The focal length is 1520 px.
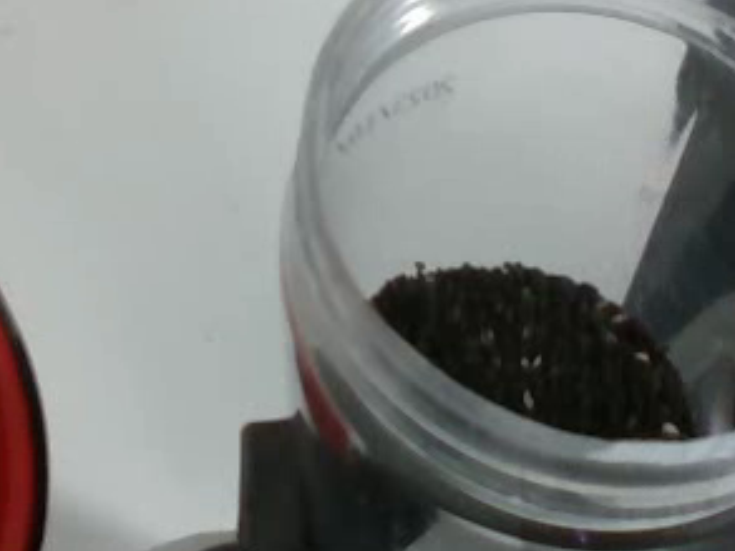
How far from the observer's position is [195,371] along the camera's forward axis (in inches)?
15.78

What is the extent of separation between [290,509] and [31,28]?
0.285 metres

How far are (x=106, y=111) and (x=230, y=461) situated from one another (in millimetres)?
105

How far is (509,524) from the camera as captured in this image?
158mm

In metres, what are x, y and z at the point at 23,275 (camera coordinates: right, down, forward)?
(-0.088, 0.000, 0.388)

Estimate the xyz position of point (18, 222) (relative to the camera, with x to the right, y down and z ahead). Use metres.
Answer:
(-0.091, -0.014, 0.393)

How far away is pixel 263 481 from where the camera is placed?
0.563 ft

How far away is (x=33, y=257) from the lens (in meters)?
0.391

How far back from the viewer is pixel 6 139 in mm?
401

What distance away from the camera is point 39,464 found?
11.90 inches

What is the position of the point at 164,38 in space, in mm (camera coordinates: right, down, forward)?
(-59, -69, 442)

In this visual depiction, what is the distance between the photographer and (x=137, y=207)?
0.413 metres

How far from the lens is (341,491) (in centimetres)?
17.0

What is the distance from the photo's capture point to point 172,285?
0.408 metres
